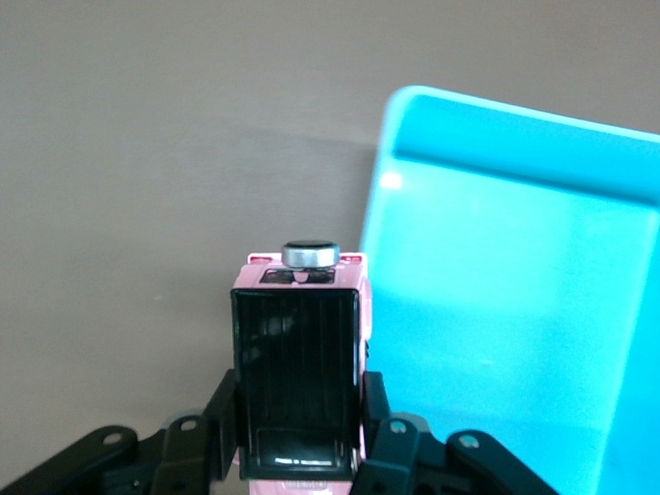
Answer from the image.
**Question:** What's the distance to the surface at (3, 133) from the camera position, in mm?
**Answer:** Its depth is about 292 mm.

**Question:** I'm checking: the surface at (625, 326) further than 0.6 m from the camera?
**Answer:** Nope

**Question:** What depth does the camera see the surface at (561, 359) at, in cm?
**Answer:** Close to 30.9 cm.

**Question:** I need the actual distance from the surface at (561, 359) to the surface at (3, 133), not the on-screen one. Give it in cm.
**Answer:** approx 45.6 cm

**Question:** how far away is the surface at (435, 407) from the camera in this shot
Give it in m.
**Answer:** Roughly 0.309 m.

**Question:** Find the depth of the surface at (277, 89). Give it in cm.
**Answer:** Close to 29.6 cm.

